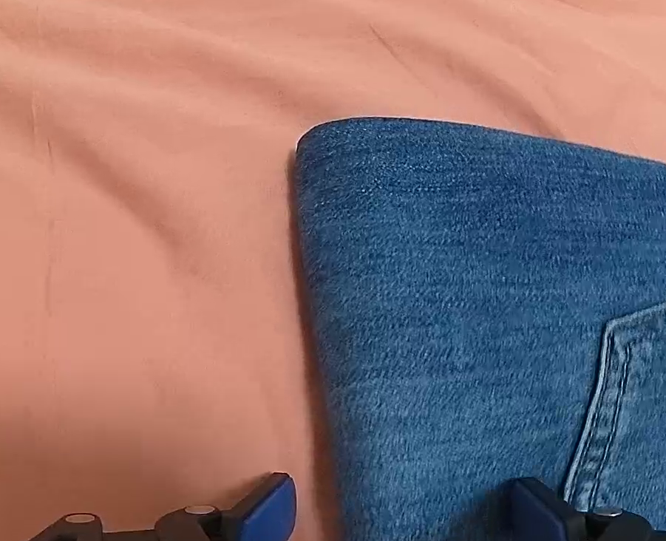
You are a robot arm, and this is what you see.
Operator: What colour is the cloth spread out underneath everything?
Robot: Peachy orange
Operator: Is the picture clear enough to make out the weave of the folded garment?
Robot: Yes, the image is clear enough to show the fabric's weave.
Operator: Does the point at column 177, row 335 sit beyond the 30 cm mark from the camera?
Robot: No.
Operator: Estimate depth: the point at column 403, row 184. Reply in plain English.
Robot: The range from the camera to the point at column 403, row 184 is 16 cm.
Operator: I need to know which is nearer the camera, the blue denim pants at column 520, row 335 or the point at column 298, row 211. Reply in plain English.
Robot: Of the two, the blue denim pants at column 520, row 335 and the point at column 298, row 211, the one nearest the camera is the blue denim pants at column 520, row 335.
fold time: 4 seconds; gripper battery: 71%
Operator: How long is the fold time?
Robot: The fold time is 4 seconds.
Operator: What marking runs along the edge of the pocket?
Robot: Double rows of stitching
